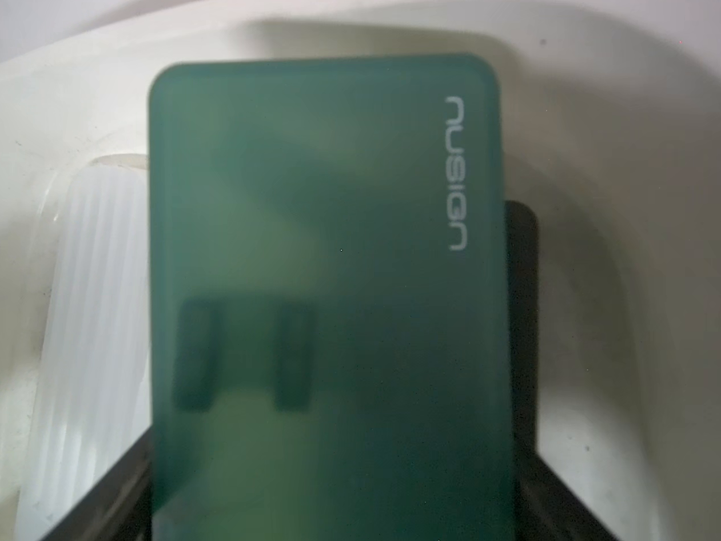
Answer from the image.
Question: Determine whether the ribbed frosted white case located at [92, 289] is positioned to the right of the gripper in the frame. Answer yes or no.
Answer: no

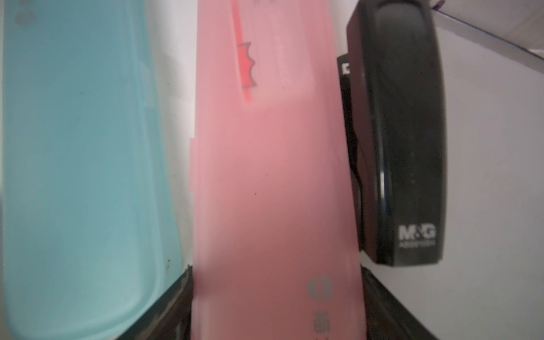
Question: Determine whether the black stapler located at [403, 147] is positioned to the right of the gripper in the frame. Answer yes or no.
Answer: yes

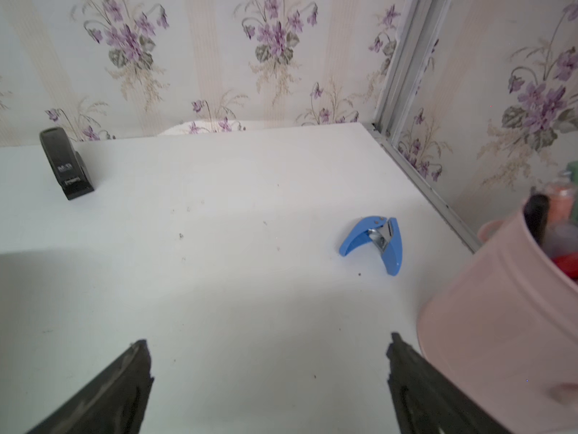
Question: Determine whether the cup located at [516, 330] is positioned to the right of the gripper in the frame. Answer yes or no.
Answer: yes

